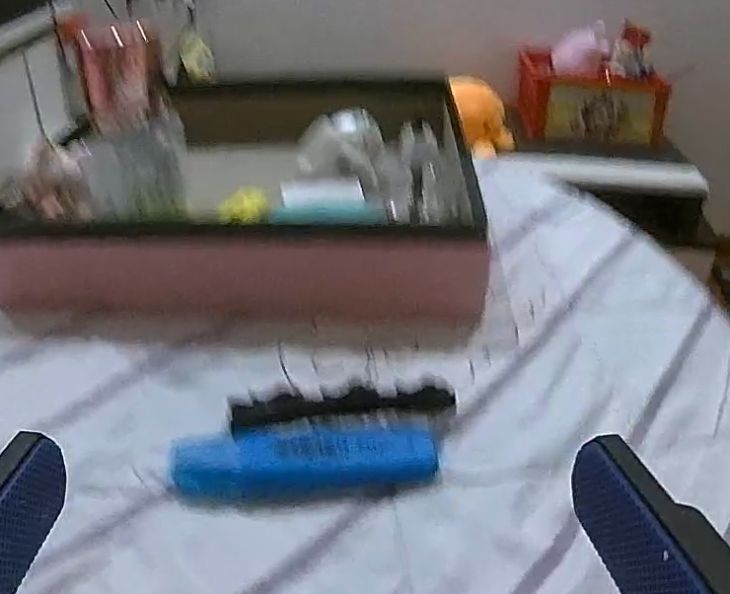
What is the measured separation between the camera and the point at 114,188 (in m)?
0.28

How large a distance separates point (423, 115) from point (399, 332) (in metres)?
0.23

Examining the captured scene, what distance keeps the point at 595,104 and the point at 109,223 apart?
1.16 meters

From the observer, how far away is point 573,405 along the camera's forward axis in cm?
25.1

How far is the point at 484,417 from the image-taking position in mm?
248

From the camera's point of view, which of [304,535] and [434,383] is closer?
[304,535]

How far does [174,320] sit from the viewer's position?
0.30 metres

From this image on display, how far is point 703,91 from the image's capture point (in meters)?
1.34

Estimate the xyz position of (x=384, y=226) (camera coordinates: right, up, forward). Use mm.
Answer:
(9, 32, 275)

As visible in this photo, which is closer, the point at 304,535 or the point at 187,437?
the point at 304,535

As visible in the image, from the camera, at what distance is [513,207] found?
1.282 feet

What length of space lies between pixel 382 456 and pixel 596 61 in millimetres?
1212

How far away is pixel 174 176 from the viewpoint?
0.31 m

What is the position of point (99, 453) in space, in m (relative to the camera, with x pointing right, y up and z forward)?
(-0.109, -0.066, 0.231)

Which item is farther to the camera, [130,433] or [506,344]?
[506,344]

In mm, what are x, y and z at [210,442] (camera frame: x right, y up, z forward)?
(-58, -56, 223)

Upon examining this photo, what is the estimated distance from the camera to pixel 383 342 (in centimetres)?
29.0

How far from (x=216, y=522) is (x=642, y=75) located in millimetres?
1348

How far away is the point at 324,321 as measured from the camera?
0.991 ft

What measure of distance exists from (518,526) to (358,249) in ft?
0.47

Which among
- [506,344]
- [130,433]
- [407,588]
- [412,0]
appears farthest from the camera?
[412,0]

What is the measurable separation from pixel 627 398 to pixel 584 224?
153 millimetres

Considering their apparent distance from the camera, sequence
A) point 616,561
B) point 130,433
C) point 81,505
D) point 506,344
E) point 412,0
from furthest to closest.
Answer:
point 412,0
point 506,344
point 130,433
point 81,505
point 616,561
